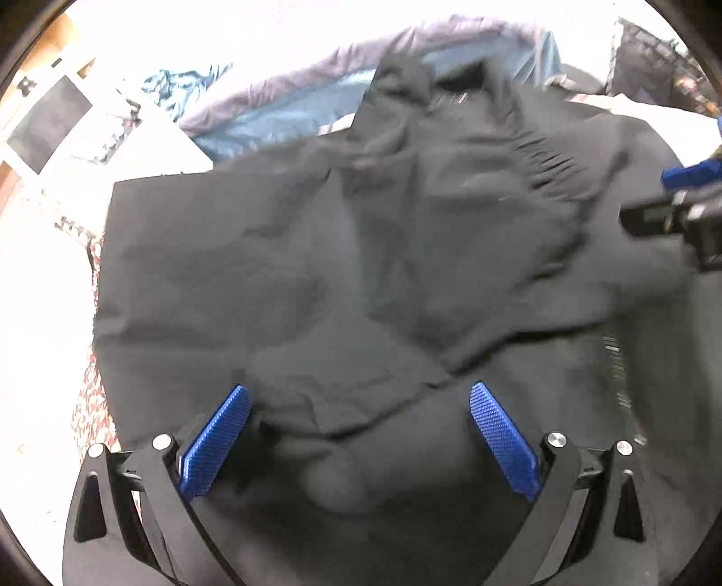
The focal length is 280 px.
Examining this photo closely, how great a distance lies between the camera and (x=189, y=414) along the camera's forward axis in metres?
0.12

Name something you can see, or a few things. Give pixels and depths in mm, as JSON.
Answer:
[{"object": "large black zip-up jacket", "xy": [316, 253], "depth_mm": 186}]

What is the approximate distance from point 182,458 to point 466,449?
0.465 ft

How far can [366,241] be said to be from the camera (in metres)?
0.19

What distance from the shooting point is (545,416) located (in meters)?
0.13

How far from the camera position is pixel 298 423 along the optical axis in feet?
0.47

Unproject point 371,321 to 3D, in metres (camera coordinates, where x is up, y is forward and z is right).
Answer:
(-0.011, 0.173, 0.007)

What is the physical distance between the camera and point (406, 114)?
24.1 centimetres

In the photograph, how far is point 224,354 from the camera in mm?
146

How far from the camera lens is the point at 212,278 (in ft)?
0.52

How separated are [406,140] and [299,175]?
10.7cm

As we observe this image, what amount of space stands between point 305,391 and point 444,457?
0.09m

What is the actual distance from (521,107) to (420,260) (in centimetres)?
27.3

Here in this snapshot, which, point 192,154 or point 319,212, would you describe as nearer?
point 319,212

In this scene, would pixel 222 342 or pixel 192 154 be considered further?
pixel 192 154

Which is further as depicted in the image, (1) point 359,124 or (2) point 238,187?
(1) point 359,124

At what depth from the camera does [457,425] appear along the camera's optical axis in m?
0.14

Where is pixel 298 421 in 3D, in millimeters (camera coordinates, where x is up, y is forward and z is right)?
(-66, 143, -34)
